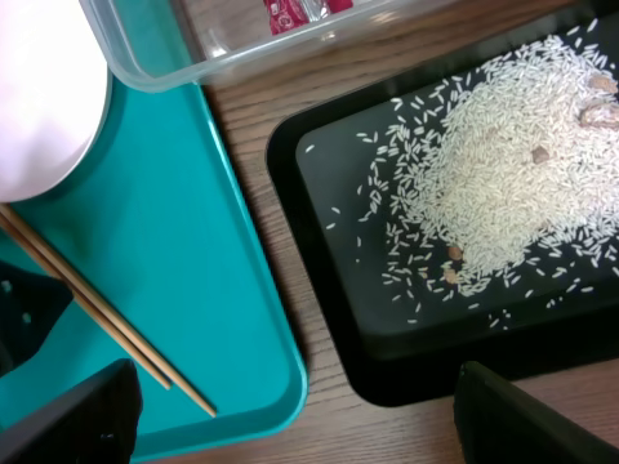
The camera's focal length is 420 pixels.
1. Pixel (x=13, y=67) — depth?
27.6 cm
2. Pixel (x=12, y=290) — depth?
23.9 cm
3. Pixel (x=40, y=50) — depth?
27.1 cm
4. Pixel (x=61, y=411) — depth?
6.7 cm
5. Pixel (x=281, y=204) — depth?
26.7 cm
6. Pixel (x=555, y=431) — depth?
6.4 cm
